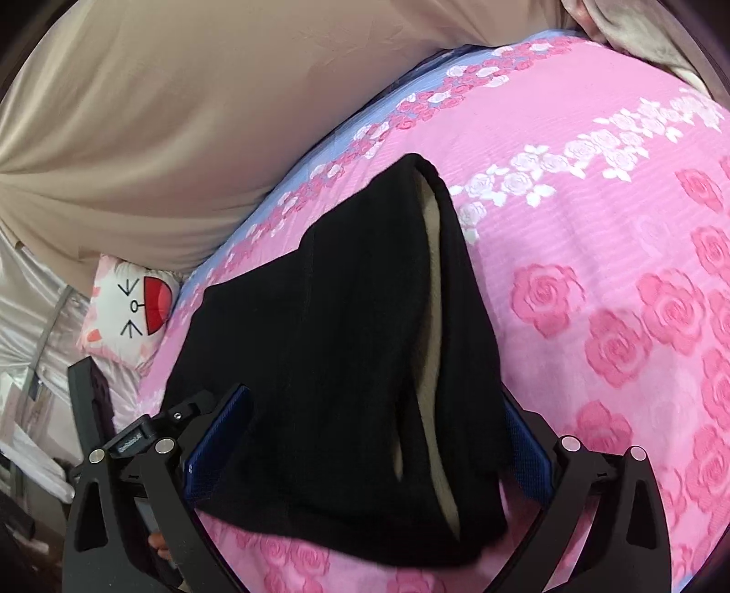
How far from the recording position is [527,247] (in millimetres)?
137

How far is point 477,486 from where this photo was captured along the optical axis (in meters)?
0.085

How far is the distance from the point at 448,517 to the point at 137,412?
3.248 feet

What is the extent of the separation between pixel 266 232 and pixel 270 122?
0.201m

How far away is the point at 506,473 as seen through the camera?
8.9cm

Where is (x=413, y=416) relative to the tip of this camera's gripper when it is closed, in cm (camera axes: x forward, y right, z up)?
(-3.3, 1.6, -0.4)

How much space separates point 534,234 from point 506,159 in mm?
85

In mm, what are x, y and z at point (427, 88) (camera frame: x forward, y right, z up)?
(353, 99, 354)

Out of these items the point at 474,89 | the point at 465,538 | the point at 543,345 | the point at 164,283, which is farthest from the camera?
the point at 164,283

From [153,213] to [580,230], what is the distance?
775 millimetres

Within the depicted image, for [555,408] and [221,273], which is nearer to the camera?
[555,408]

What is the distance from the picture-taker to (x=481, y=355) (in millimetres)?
105

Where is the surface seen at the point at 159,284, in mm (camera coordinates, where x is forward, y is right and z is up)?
(755, -687, 70)

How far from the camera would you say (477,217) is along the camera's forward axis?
17.1cm

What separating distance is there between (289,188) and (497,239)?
480mm

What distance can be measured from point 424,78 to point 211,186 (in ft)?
1.543

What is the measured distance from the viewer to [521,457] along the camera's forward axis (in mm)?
76

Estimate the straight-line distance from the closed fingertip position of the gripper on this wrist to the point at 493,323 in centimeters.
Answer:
6.8

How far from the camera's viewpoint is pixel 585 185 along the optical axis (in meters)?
0.124

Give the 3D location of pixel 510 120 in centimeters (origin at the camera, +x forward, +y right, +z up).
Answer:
(20.0, 13.6, 17.6)

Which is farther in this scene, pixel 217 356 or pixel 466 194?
pixel 217 356

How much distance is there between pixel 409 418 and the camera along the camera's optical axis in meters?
0.096

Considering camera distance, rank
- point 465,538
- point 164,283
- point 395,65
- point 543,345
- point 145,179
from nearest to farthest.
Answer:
point 465,538 → point 543,345 → point 395,65 → point 145,179 → point 164,283

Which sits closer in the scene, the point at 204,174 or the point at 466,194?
the point at 466,194

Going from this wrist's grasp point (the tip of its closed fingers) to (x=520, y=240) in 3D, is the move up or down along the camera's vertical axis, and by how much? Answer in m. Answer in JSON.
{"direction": "up", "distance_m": 0.074}

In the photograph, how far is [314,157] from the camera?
50.4 centimetres

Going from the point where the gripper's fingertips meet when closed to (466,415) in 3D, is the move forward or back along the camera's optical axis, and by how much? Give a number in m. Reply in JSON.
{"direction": "back", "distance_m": 0.035}
